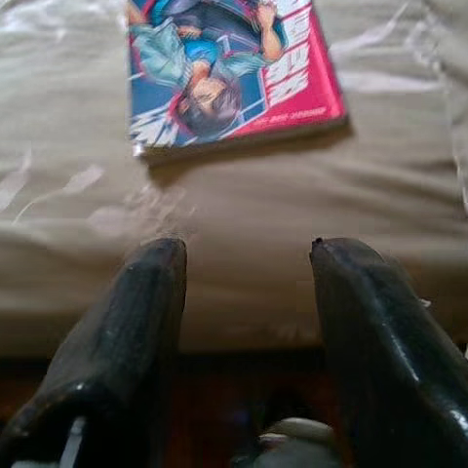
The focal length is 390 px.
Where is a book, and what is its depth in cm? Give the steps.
Location: (228, 72)
Opposite edges: (129, 82), (335, 78)
Apparent size = √((335 - 129)² + (82 - 78)²) = 206 px
Physical size ≈ 14.0 cm
Distance = focal length · physical size / apparent size = 390 · 14.0 / 206 = 26.5 cm
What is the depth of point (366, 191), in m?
0.220
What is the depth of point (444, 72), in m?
0.222
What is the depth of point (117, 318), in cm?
6.1
